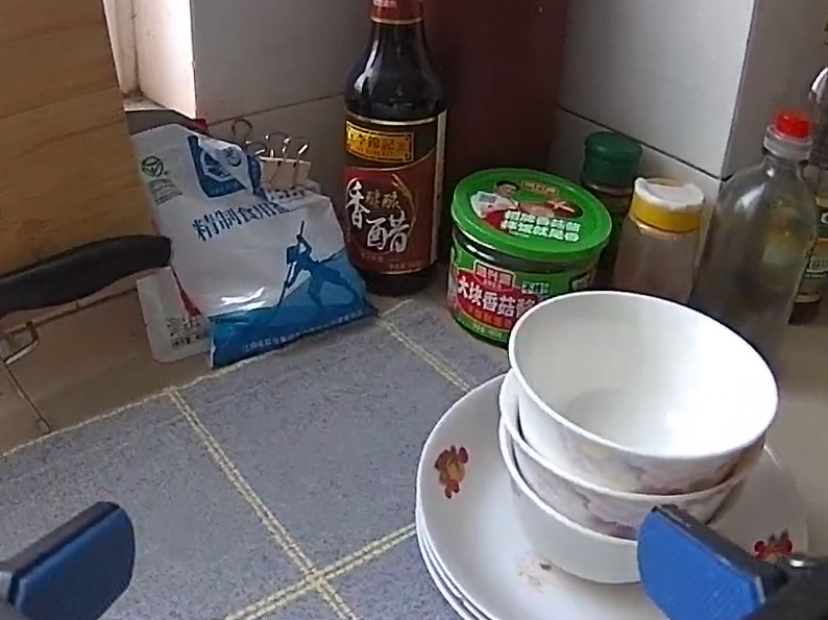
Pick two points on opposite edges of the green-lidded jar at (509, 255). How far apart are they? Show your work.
Physical span ≈ 9.2 cm
Endpoints: (451, 254), (599, 259)
Span in the image = √((599 − 451)² + (259 − 254)²) = 148 px
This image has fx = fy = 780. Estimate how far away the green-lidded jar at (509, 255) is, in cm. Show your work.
Distance = focal length × physical span ÷ span in the image = 780 × 9.2 ÷ 148 = 48.5 cm
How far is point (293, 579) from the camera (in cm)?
34.1
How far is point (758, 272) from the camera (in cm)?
43.0
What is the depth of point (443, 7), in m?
0.474
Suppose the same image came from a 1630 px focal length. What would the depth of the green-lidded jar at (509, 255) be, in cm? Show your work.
Distance = focal length × physical span ÷ span in the image = 1630 × 9.2 ÷ 148 = 101.3 cm
